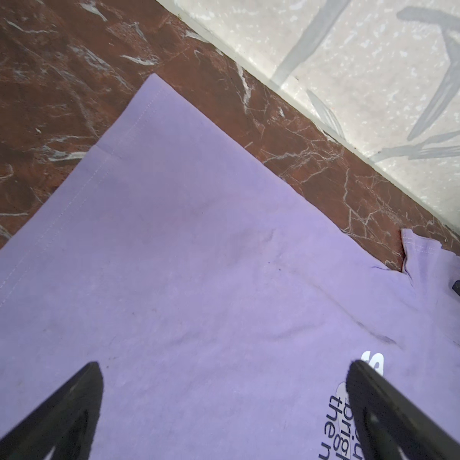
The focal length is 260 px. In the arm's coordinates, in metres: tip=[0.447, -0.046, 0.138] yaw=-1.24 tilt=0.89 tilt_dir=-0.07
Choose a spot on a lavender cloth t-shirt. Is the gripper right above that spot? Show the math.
Lavender cloth t-shirt: pixel (177, 272)
Spot straight below the gripper: (152, 351)
Offset right in the image ≈ 0.016 m
Offset up in the image ≈ 0.058 m
Image right, in the arm's axes = (cos(yaw), sin(yaw)) = (cos(-1.24), sin(-1.24)) = (0.325, -0.946)
Image up, in the arm's axes = (-sin(yaw), cos(yaw)) = (0.946, 0.325)
Move = offset right × image right + offset up × image up = 0.016 × (0.325, -0.946) + 0.058 × (0.946, 0.325) = (0.060, 0.004) m
New position = tip + move = (0.447, -0.046) + (0.060, 0.004) = (0.507, -0.042) m
Distance to move = √(0.060² + 0.004²) = 0.060 m
Lined up (within 0.02 m)? 0.060 ≥ 0.02, so no
